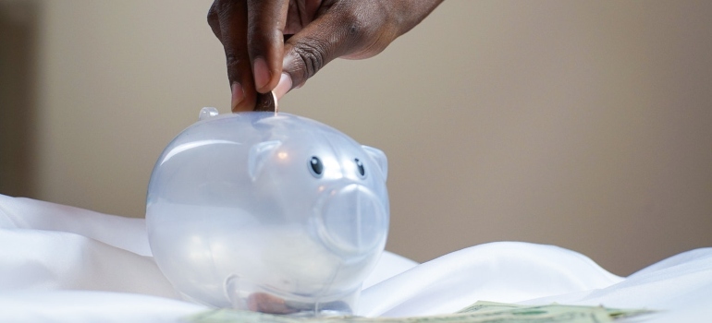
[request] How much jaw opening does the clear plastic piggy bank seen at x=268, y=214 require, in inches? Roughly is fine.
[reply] 4 inches.
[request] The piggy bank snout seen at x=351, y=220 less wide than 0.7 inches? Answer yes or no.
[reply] No.
